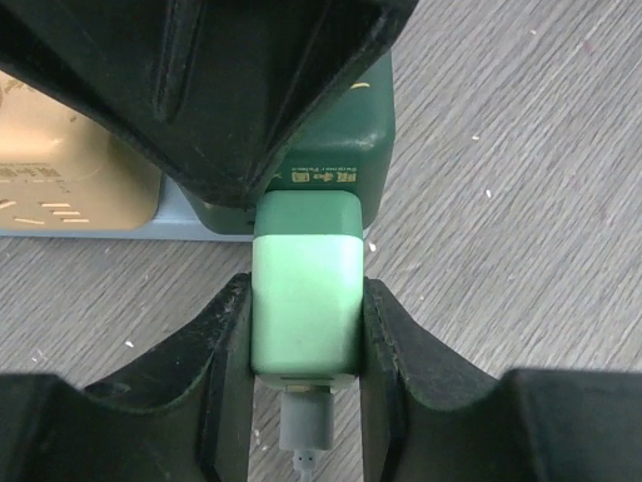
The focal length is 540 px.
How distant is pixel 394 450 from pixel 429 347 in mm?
24

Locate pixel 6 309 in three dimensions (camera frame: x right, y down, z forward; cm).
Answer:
(-11.6, 2.5, 19.8)

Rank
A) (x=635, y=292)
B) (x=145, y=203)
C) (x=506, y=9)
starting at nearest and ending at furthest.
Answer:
(x=145, y=203) < (x=635, y=292) < (x=506, y=9)

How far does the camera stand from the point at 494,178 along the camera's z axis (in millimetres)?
209

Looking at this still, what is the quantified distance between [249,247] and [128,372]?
4.78 inches

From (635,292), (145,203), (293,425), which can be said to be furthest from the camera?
(635,292)

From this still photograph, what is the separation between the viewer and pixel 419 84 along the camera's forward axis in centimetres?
22.1

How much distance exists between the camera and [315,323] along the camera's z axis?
0.123 m

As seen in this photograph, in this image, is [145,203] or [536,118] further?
[536,118]

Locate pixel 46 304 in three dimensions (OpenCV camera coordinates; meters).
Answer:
(-0.101, 0.024, 0.198)

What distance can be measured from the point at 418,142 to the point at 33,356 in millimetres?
165

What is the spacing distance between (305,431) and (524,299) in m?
0.102

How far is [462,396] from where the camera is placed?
7.2 cm

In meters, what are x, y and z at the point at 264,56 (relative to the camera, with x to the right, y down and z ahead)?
(-0.009, -0.028, 0.082)

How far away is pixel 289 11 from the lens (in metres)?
0.074

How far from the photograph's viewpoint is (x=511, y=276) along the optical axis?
19.8 cm

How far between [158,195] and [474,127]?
0.125 m

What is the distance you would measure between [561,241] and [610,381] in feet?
0.593

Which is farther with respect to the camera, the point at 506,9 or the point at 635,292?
the point at 506,9

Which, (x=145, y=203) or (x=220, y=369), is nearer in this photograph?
(x=220, y=369)

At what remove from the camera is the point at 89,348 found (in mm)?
194

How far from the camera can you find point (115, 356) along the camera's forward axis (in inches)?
7.60

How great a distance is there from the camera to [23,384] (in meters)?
0.035
